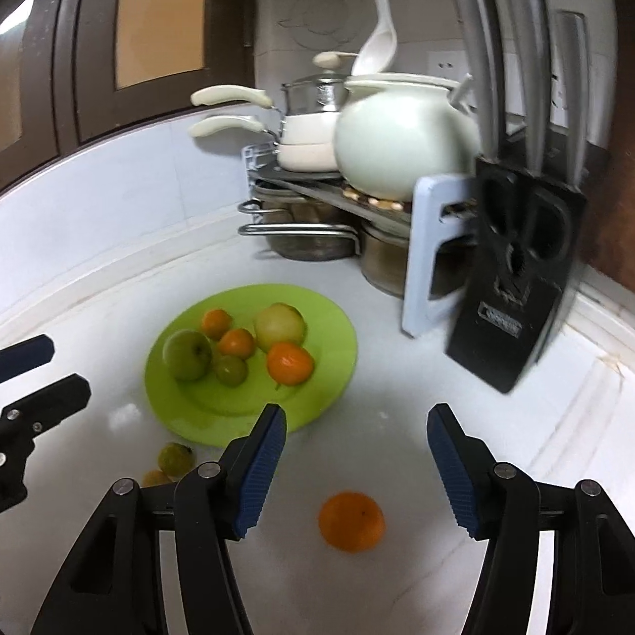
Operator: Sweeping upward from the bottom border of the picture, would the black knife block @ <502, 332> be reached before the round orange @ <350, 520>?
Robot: no
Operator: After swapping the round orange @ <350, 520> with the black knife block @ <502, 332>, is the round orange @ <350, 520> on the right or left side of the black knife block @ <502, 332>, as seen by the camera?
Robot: right
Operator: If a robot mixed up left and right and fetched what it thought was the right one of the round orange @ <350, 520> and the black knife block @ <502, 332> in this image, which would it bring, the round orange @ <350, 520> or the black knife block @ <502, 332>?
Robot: the round orange
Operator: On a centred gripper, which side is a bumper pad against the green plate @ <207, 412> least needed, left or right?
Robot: right
